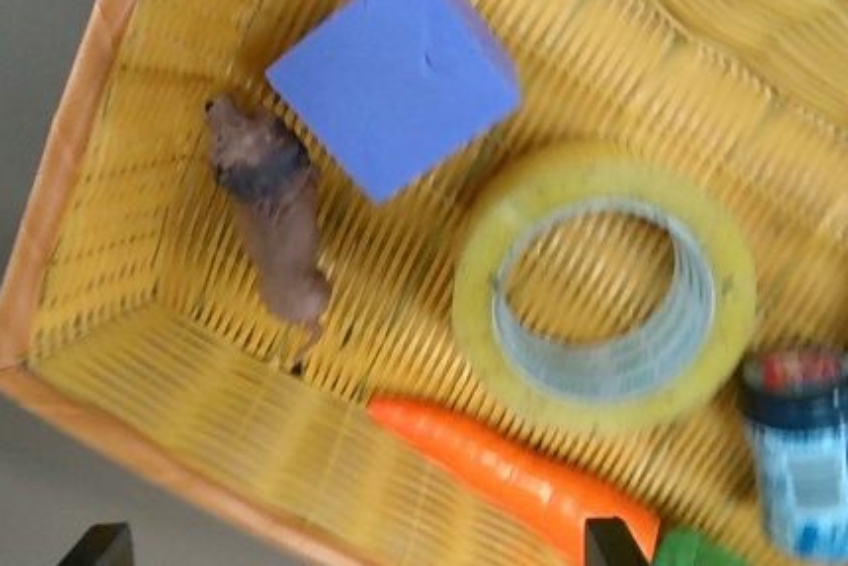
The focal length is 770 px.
Question: I need the approach-axis distance from the fingertips to the carrot. Give it in centimetres. Tell me briefly.
Answer: Approx. 17.2 cm.

Question: In this image, is the blue-labelled can less than 50 cm from the tips of the fingers? True or false?
Answer: true

Question: Is the tray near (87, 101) less than 33 cm from the gripper's fingertips? True or false?
Answer: true

